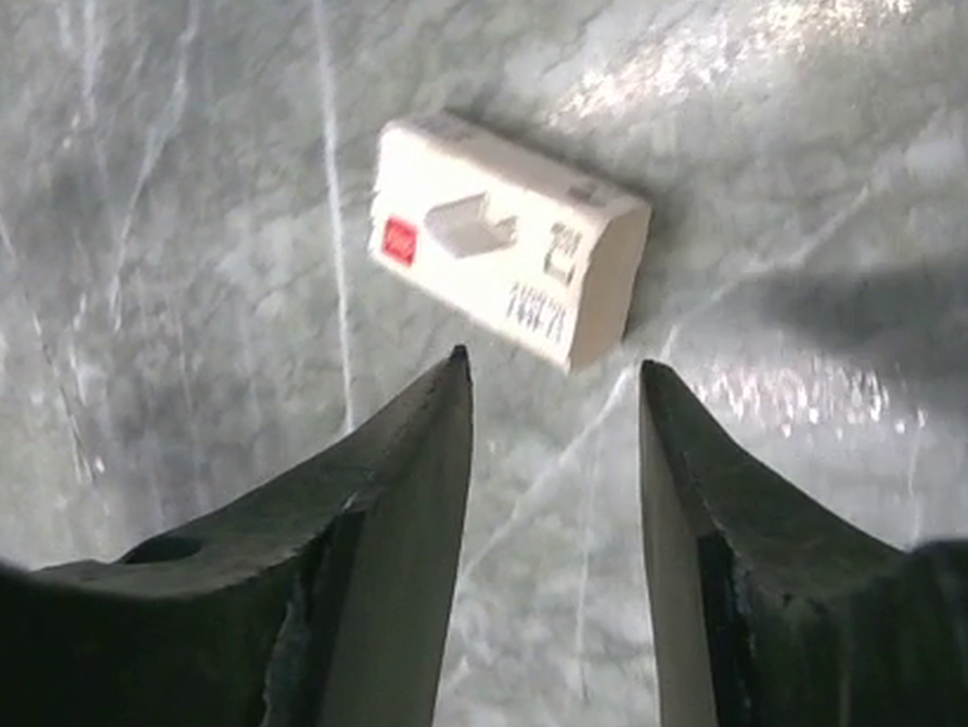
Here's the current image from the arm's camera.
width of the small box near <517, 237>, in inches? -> 1.3
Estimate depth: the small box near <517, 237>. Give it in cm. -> 16.9
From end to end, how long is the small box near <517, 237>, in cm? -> 5.6
